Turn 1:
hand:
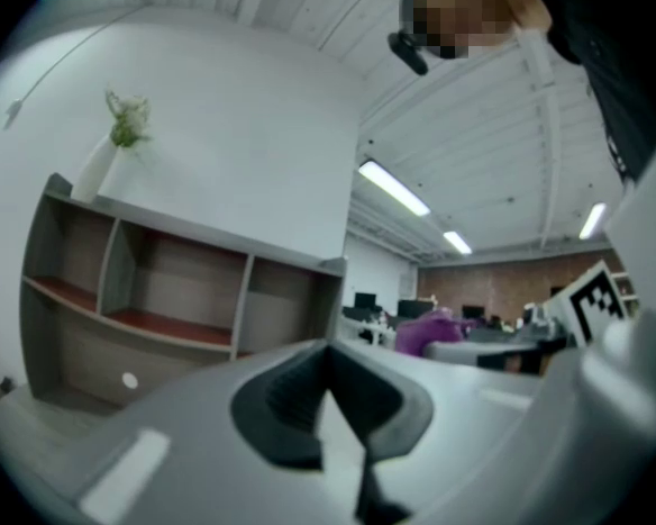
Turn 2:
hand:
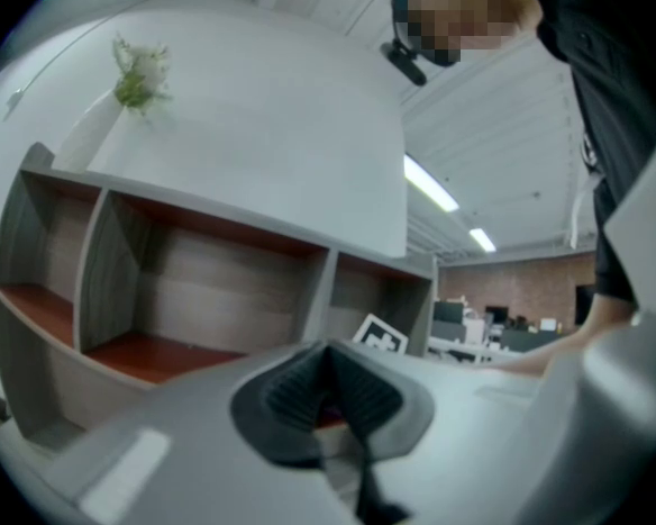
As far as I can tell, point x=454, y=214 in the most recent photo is 8 ft from the camera.
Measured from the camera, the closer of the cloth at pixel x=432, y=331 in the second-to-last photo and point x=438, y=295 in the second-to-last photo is the cloth at pixel x=432, y=331 in the second-to-last photo.
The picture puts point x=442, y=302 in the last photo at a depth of 7 ft.
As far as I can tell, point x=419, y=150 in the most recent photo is 5 ft from the camera.
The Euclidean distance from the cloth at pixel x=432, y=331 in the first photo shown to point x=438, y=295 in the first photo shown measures 18 ft.
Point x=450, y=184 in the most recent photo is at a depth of 6 ft.
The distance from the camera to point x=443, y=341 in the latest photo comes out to 6 ft.
